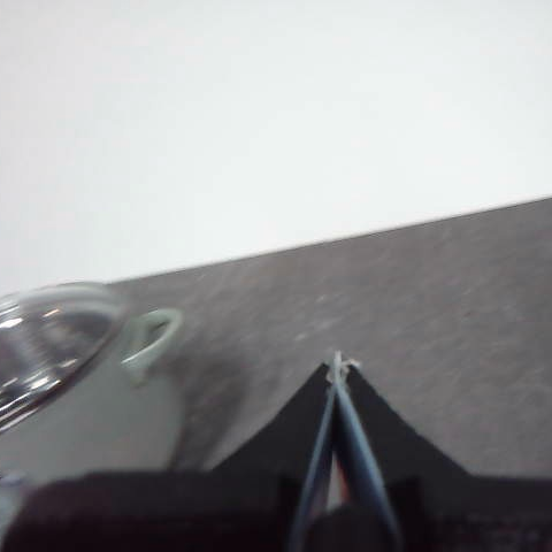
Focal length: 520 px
> Would going 50 cm forward take the gripper's fingertips beyond the lid at (31, 339)? Return a boolean.
true
> Please say which way the lid at (31, 339) must be moved horizontally for it to be centred in this photo.
right
> If the gripper moves 40 cm straight forward, do its fingertips overshoot the position level with the pot at (68, 401)? Return a boolean.
true
